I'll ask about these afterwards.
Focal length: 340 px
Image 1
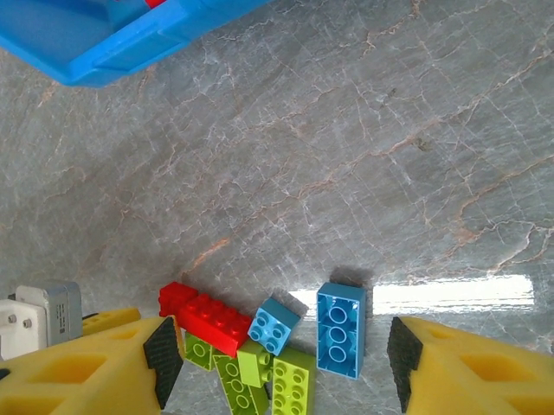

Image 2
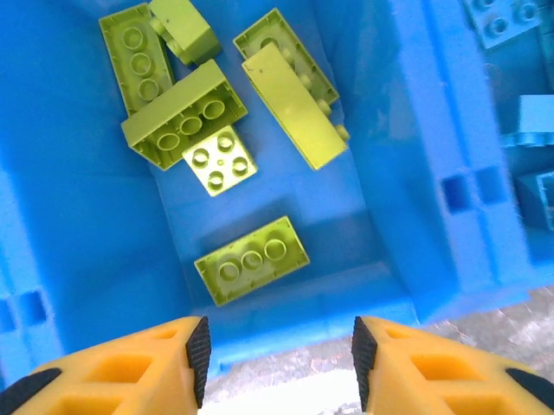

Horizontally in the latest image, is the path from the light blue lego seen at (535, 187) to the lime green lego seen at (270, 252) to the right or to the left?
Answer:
left
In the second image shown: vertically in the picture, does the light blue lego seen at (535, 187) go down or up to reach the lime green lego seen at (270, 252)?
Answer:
down
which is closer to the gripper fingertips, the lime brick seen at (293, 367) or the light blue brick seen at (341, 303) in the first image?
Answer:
the light blue brick
